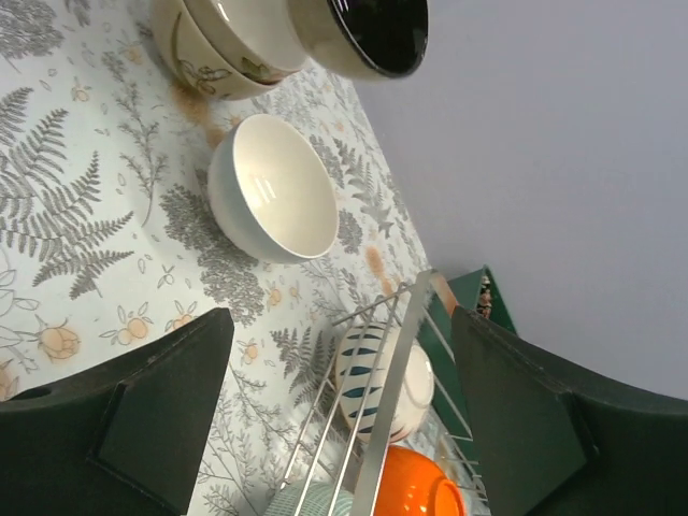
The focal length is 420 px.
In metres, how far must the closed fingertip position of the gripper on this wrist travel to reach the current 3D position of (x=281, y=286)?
0.24

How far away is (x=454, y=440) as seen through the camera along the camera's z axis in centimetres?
57.0

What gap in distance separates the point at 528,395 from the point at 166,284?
0.25m

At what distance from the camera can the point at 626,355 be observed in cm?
65.6

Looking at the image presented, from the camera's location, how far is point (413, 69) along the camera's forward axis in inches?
10.95

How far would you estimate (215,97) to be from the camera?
341mm

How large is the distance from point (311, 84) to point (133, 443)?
532 mm

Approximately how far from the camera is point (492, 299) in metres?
0.69

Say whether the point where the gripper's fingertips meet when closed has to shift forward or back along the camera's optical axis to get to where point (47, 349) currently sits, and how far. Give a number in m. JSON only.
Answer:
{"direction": "forward", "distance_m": 0.066}

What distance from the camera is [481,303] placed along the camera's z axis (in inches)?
23.99

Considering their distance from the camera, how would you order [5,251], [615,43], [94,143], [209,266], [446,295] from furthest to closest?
[615,43]
[446,295]
[209,266]
[94,143]
[5,251]

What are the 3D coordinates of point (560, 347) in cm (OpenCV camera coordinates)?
(35.9, 14.1, 69.6)

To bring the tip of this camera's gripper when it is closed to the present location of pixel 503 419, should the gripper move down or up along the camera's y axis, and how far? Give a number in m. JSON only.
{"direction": "down", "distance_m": 0.019}

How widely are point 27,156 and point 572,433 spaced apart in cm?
28.5

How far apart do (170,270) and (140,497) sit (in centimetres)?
22.4

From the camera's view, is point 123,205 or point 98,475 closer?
point 98,475

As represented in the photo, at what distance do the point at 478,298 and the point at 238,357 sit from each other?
40.0 centimetres

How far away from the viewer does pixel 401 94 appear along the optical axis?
65.6cm

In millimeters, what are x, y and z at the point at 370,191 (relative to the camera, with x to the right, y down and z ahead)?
(36, -99, 591)

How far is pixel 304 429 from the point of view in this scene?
0.34m

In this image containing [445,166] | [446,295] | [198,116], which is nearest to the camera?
[198,116]

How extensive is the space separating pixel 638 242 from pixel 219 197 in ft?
1.93

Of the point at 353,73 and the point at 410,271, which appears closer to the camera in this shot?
the point at 353,73

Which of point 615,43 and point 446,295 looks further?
point 615,43

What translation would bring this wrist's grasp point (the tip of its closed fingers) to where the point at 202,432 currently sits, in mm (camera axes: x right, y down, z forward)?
(-39, 29, -30)

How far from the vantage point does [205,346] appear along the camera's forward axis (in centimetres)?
12.1

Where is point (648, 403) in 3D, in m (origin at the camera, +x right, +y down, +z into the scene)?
(0.049, 0.022, 0.067)
